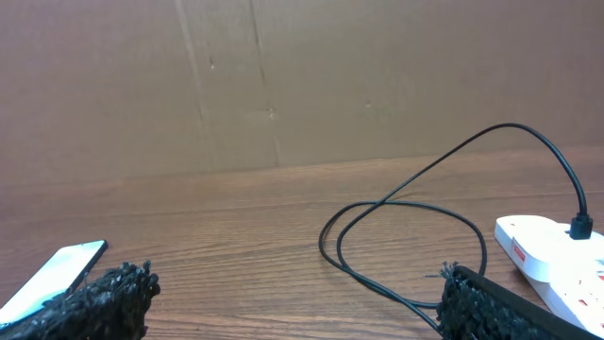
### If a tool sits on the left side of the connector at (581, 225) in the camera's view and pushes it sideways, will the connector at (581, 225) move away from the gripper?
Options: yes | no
yes

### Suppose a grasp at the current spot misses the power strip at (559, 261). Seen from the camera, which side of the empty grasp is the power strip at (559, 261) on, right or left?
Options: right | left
right

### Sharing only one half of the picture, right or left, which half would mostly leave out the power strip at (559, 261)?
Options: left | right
left

